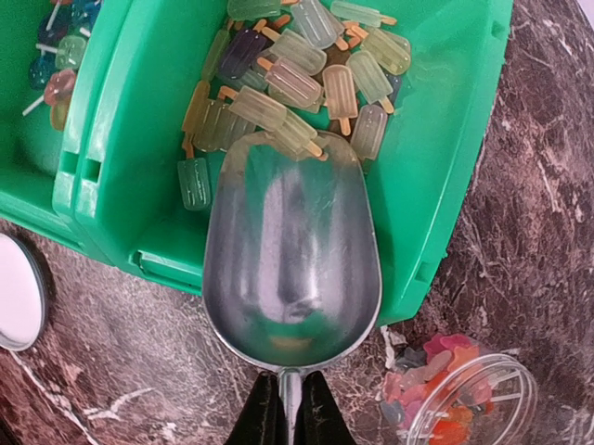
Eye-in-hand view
Depth of the spot at [355, 198] from the viewer in cm? Answer in JSON.
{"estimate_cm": 11.8}
Tell me the distance from the camera to the spot at [361, 221]. Answer in cm. Answer in JSON.
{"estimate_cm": 11.2}
What is the distance between the camera and the spot at [467, 429] in cm? Answer in JSON.
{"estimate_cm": 14.8}
the depth at the spot at [337, 419] in cm? Answer in JSON.
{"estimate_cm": 6.1}
Depth difference? the spot at [140, 367] vs. the spot at [399, 208]. Answer in cm. Answer in JSON.
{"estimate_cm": 5.3}
